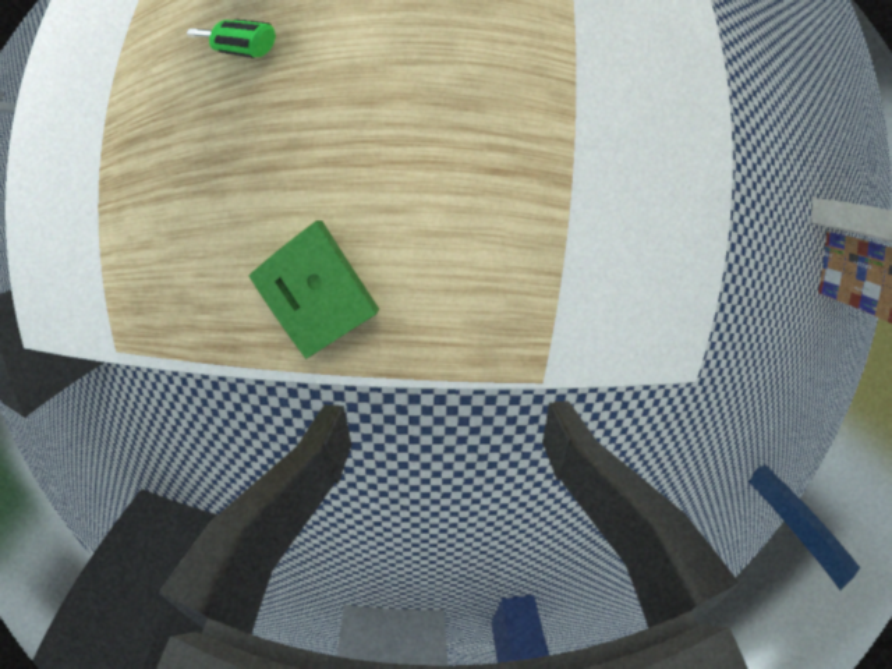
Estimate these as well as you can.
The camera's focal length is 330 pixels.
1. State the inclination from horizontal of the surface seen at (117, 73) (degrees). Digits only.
2
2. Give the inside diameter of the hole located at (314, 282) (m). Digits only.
0.010
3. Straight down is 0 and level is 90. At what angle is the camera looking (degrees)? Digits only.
20
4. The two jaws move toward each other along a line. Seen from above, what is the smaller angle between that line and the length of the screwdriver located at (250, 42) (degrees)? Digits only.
28
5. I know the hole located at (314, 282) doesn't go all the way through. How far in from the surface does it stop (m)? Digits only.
0.003
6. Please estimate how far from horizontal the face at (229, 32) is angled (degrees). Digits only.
8
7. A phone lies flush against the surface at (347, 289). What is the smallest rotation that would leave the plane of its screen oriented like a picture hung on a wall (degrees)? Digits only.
89
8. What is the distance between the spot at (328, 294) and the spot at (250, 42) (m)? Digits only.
0.177
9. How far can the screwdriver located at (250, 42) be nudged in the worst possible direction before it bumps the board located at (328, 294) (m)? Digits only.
0.128
